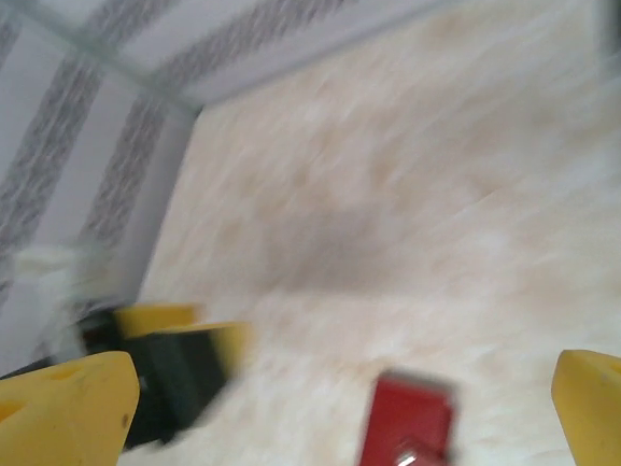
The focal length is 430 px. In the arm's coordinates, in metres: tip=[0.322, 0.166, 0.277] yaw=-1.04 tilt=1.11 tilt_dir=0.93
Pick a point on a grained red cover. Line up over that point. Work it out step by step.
Grained red cover: at (412, 411)
Where the gripper would land: (595, 424)
Error right in the image: about -0.126 m
Error up in the image: about 0.014 m
Image right, in the arm's axes = (cos(yaw), sin(yaw)) = (cos(-1.04), sin(-1.04)) = (0.506, -0.862)
Image up, in the arm's axes = (-sin(yaw), cos(yaw)) = (0.862, 0.506)
Move = error right * image right + error up * image up = -0.126 * (0.506, -0.862) + 0.014 * (0.862, 0.506) = (-0.052, 0.116) m
Goal = tip + move = (0.322, 0.166) + (-0.052, 0.116) = (0.270, 0.282) m
Length of the move = sqrt((-0.052)^2 + 0.116^2) = 0.127 m
Lined up before the move (within 0.02 m)? 0.127 >= 0.02, so no
